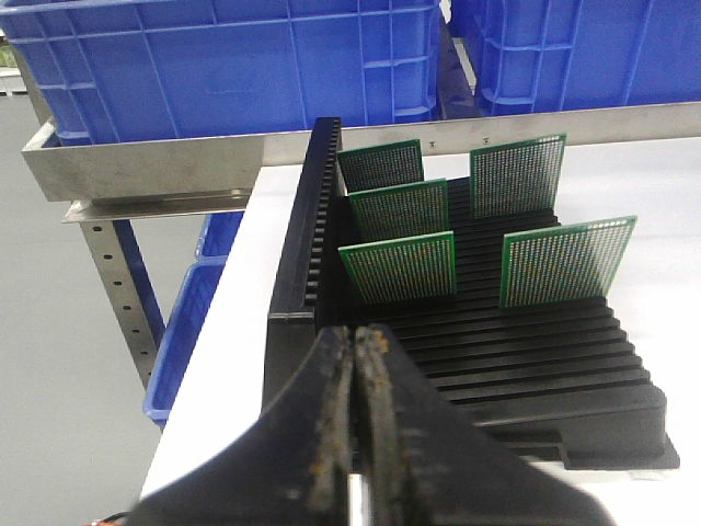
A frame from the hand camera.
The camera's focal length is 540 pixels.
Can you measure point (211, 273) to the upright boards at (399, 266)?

79.9 cm

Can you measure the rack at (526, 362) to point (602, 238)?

7.4 cm

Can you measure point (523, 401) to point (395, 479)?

20.7 cm

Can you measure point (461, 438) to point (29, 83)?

77.5 cm

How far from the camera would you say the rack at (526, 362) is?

28.2 cm

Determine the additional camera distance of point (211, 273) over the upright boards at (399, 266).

74.1 cm

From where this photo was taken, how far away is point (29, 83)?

68.4 cm

